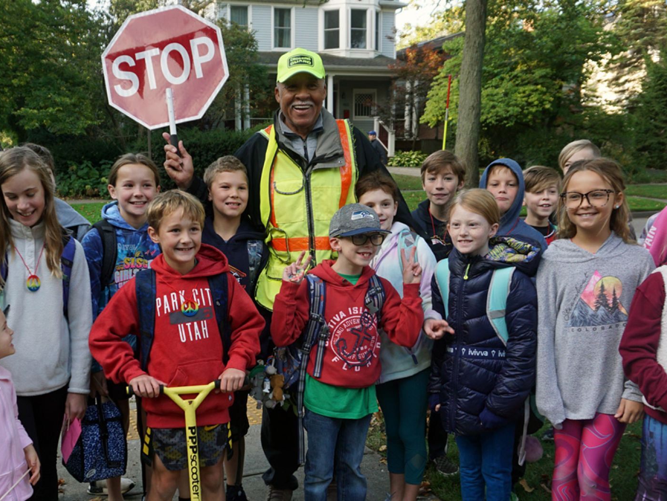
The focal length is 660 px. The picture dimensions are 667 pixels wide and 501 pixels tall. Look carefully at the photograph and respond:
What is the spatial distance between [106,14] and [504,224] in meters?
22.8

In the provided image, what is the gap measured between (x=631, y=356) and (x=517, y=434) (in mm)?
1016

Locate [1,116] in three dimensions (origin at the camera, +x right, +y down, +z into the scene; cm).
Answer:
(-1065, -429, 2090)

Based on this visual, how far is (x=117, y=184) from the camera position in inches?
143

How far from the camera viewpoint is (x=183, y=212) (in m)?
3.12

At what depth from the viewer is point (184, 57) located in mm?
4094

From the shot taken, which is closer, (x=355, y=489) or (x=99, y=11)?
(x=355, y=489)

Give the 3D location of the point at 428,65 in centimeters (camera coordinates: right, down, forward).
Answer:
(414, -802, 2849)

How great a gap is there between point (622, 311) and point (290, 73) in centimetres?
214

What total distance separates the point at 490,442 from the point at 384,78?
3168 centimetres

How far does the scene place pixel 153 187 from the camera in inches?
146

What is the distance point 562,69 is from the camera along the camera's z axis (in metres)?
22.7

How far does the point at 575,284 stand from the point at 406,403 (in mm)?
1114

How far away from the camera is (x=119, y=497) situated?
3823 millimetres

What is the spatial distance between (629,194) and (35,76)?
1845 centimetres

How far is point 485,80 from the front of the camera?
939 inches

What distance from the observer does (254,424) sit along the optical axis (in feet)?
17.2

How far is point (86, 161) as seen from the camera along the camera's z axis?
67.3 ft

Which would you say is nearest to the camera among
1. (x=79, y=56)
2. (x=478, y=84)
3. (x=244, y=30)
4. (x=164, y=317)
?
(x=164, y=317)

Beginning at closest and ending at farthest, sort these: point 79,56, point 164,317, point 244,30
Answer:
point 164,317
point 79,56
point 244,30

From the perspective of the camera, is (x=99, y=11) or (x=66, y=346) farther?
(x=99, y=11)

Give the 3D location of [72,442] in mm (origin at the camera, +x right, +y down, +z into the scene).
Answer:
(-1338, 985, 3345)
